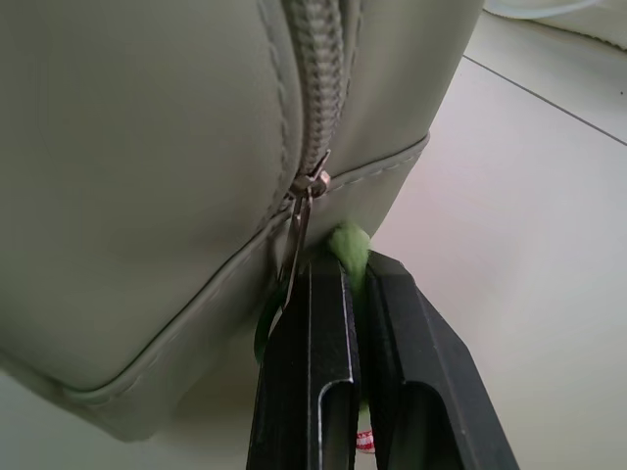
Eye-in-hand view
Depth reading at the surface at (131, 400)?
A. 4.0 centimetres
B. 7.3 centimetres
Answer:
B.
What is the direct line distance between the surface at (399, 51) and the surface at (129, 374)?
A. 2.7 centimetres
B. 4.5 centimetres
C. 7.6 centimetres
D. 12.6 centimetres
Answer:
C.
what depth is the surface at (399, 51) at
A. 7.0 centimetres
B. 14.0 centimetres
C. 9.9 centimetres
Answer:
A.
How far does the camera sit from the surface at (302, 153)?
A. 0.8 centimetres
B. 1.7 centimetres
C. 3.4 centimetres
D. 6.8 centimetres
Answer:
D.
The surface at (53, 73) to the surface at (172, 374), how far?
A. 4.2 centimetres
B. 3.0 centimetres
C. 6.0 centimetres
Answer:
C.
Along the viewing direction, how far away is the surface at (354, 111)?
A. 5.1 centimetres
B. 7.2 centimetres
Answer:
B.
the surface at (129, 374) or the surface at (53, 73) nearer to camera
A. the surface at (53, 73)
B. the surface at (129, 374)
Answer:
A.
What is the distance between the camera and the surface at (172, 374)?
A. 8.0 centimetres
B. 17.2 centimetres
C. 37.2 centimetres
D. 3.7 centimetres
Answer:
A.
